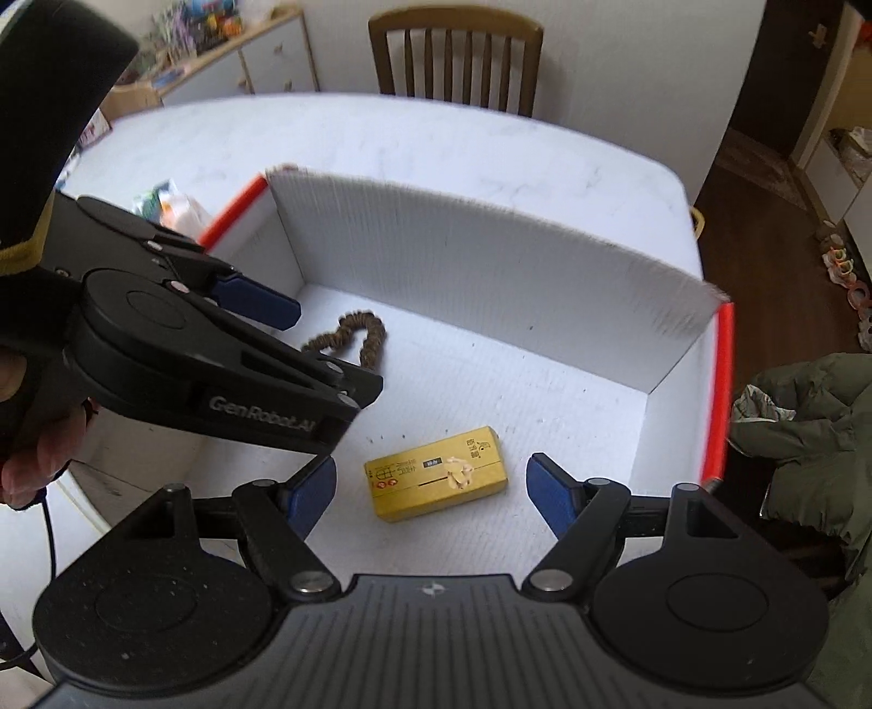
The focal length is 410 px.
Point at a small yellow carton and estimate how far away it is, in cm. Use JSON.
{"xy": [436, 480], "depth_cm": 20.2}
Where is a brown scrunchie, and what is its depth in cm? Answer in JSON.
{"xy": [348, 337], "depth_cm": 27.8}
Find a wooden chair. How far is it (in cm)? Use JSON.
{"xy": [455, 55], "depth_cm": 85.1}
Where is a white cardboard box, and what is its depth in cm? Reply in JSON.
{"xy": [491, 261], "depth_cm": 21.9}
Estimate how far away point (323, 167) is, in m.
0.395
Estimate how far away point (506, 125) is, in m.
0.420
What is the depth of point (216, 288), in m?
0.168
